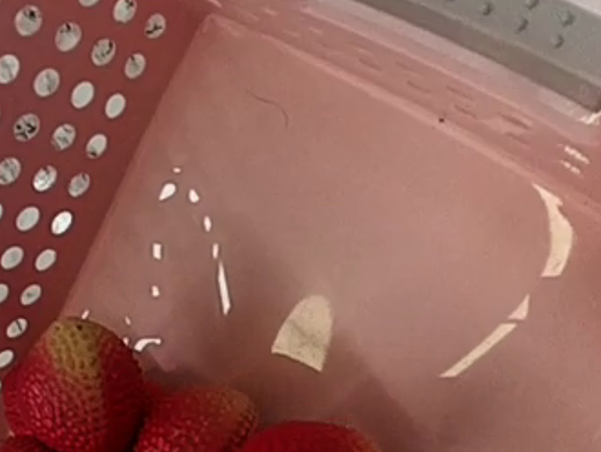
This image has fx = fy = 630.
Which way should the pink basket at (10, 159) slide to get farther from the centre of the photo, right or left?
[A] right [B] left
B
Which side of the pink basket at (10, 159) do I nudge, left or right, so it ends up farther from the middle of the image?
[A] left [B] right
B
